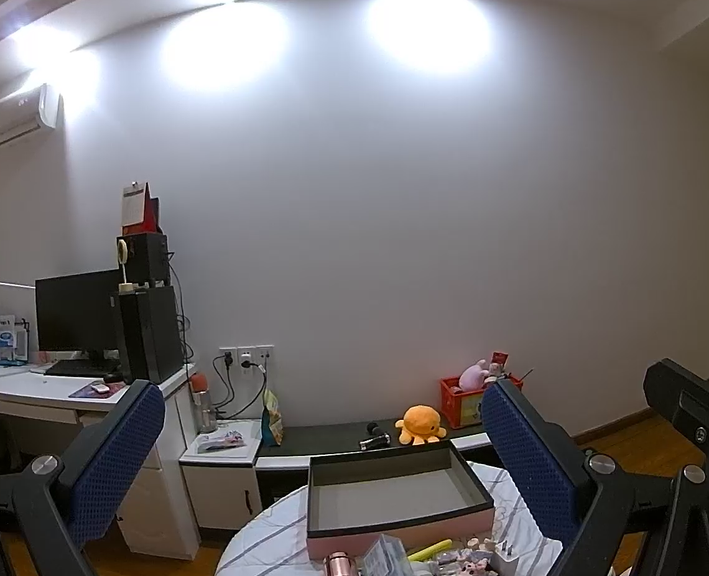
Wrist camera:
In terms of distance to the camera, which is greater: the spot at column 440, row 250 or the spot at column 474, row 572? the spot at column 440, row 250
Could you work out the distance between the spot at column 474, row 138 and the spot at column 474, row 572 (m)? around 1.68 metres
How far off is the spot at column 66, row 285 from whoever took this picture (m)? around 1.38 metres
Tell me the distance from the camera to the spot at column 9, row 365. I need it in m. around 1.42 metres
